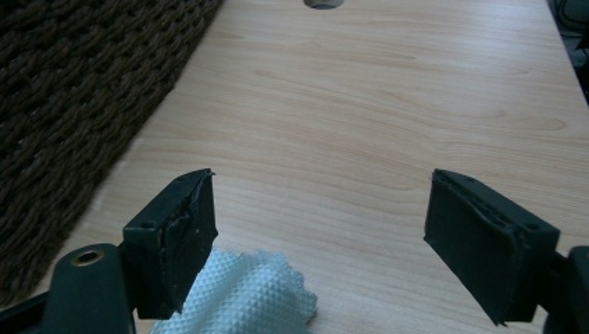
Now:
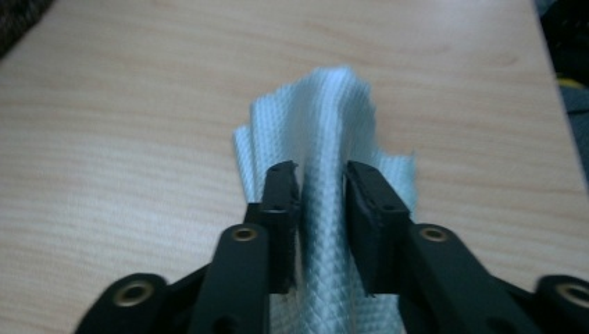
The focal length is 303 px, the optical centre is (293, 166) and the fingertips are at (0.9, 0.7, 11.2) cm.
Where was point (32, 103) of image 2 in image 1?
[176, 151]
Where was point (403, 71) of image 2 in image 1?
[466, 133]
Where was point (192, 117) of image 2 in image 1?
[299, 166]
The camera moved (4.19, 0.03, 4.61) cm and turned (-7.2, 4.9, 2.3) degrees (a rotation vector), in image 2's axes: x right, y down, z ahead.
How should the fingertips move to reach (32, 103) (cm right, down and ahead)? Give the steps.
Same point in image 1: (176, 151)
Lens distortion: small
Without the rotation = (176, 151) rotated by (7.2, -4.9, -2.3) degrees = (142, 117)
Shift in x = 142 − 32 = 110 px
Pixels from centre = 142 − 293 = -151 px
Depth = (focal length × move right − pixels from centre × move ahead) ÷ shift = (303 × 4.19 − (-151) × 4.61) ÷ 110 = (1269.57 − (-696.11)) ÷ 110 = 1965.68 ÷ 110 = 17.9 cm
Right of the camera ≈ -15.6 cm
Down from the camera ≈ -3.8 cm
Offset = (right, down, depth) − fingertips = (-15.6, -3.8, 17.9) − (0.9, 0.7, 11.2) = (-16.5, -4.5, 6.7) cm
Between the fingers? no
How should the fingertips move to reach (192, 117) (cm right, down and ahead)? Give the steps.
Same point in image 1: (299, 166)
Lens distortion: small
Without the rotation = (299, 166) rotated by (7.2, -4.9, -2.3) degrees = (272, 128)
Shift in x = 272 − 192 = 80 px
Pixels from centre = 272 − 293 = -21 px
Depth = (focal length × move right − pixels from centre × move ahead) ÷ shift = (303 × 4.19 − (-21) × 4.61) ÷ 80 = (1269.57 − (-96.81)) ÷ 80 = 1366.38 ÷ 80 = 17.1 cm
Right of the camera = (x − centre x) × depth ÷ focal length = (192 − 293) × 17.1 ÷ 303 = -5.7 cm
Down from the camera = (y − centre y) × depth ÷ focal length = (117 − 166) × 17.1 ÷ 303 = -2.8 cm
Offset = (right, down, depth) − fingertips = (-5.7, -2.8, 17.1) − (0.9, 0.7, 11.2) = (-6.6, -3.5, 5.9) cm
Between the fingers? no
